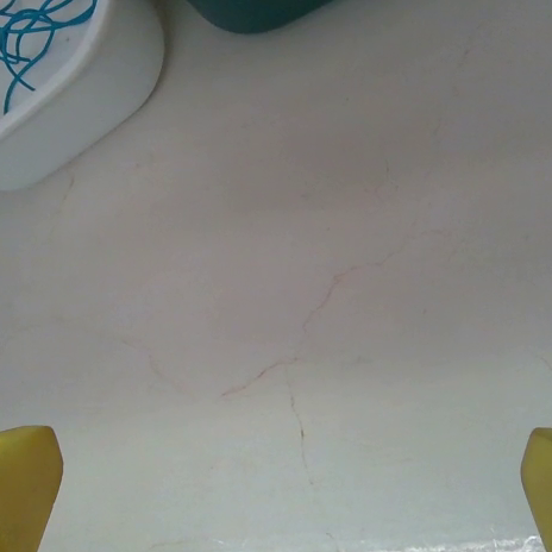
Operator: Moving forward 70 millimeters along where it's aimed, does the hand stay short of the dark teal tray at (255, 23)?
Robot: Yes
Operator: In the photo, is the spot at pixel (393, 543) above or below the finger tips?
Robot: Below
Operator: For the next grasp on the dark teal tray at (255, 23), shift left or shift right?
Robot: Left
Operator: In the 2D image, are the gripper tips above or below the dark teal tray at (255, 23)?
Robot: Below
